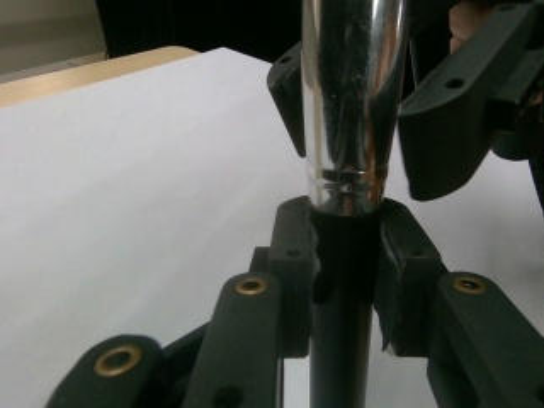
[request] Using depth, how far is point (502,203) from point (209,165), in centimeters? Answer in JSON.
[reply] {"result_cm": 28.0}
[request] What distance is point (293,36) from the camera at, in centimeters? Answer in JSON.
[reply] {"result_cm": 106.2}
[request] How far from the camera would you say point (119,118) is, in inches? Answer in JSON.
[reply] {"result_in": 15.2}
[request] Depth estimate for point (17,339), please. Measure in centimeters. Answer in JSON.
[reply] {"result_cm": 19.6}
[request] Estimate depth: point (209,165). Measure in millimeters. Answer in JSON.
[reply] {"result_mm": 336}
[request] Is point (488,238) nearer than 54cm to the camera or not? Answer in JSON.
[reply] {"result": true}
